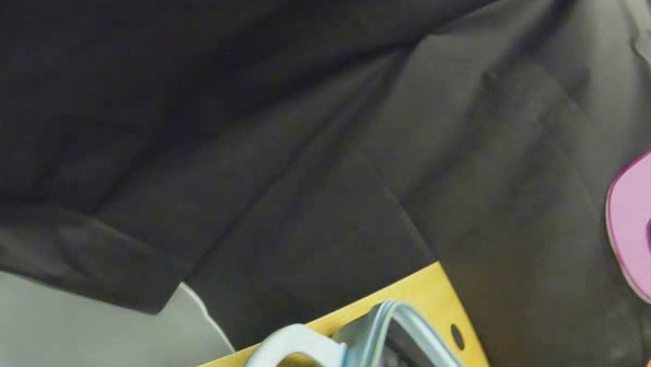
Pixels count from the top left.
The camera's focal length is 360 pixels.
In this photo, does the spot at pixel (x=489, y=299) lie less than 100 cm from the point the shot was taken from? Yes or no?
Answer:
yes
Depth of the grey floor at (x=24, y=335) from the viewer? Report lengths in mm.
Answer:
The grey floor at (x=24, y=335) sits about 478 mm away.
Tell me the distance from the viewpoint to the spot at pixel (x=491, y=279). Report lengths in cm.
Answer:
62.3 cm or so.
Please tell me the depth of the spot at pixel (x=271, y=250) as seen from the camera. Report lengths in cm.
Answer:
85.7 cm.
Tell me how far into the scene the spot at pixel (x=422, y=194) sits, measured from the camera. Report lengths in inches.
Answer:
The depth is 28.1 in.
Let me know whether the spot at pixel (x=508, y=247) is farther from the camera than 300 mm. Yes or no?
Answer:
yes
